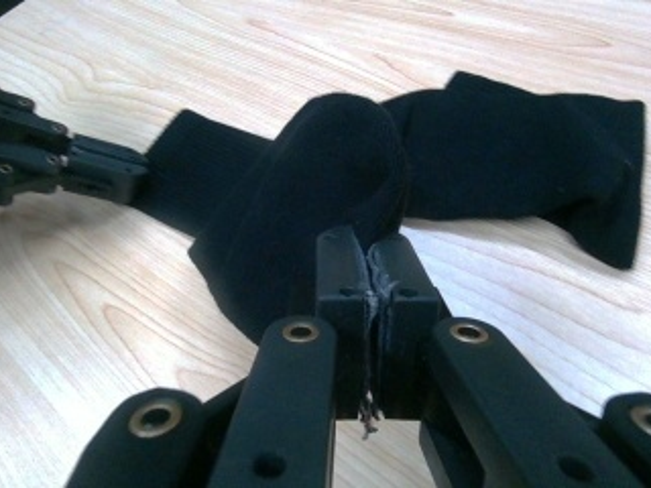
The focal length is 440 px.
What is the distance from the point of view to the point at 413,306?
77 millimetres

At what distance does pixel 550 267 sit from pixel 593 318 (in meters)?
0.026

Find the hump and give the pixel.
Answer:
[332,161]

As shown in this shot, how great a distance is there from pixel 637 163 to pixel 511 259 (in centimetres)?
7.7

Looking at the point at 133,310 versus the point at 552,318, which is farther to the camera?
the point at 133,310

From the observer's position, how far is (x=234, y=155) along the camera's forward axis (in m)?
0.259

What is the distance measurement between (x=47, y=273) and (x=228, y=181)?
0.372 ft

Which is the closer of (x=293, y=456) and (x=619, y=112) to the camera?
(x=293, y=456)

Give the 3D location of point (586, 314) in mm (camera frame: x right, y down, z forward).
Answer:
(106, 28, 181)

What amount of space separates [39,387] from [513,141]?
10.15 inches

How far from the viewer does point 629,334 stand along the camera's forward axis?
0.572ft

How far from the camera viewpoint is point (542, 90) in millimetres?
251

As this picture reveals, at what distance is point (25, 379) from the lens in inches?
8.22

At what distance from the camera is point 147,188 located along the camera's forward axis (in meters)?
0.257

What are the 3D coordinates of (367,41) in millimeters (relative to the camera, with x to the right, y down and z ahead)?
(28, -138, 301)

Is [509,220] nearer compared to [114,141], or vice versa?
[509,220]

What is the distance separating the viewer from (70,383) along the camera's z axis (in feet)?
0.666

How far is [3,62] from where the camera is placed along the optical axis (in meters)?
0.380
